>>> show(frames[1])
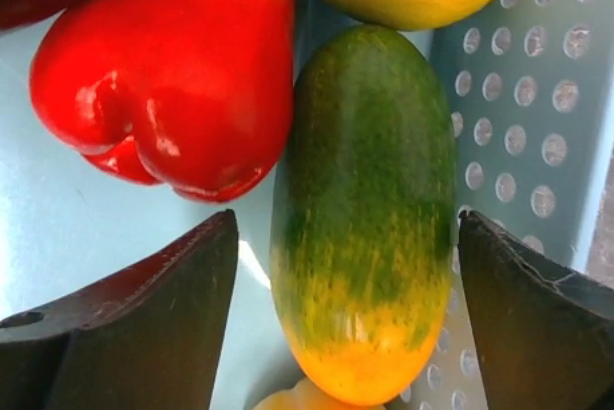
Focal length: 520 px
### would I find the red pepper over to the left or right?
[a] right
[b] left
[b] left

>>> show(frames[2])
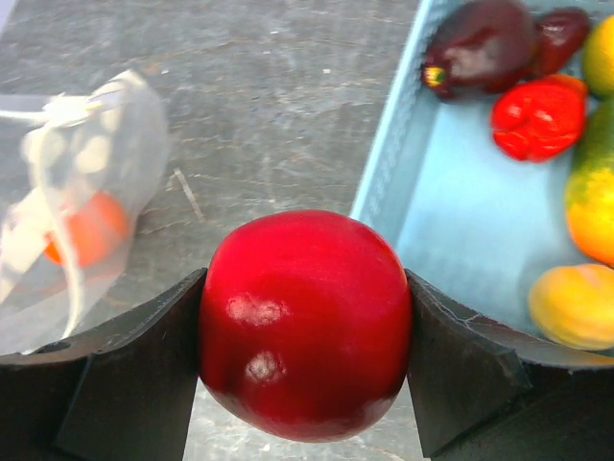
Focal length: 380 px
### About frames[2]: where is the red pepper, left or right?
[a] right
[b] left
[a] right

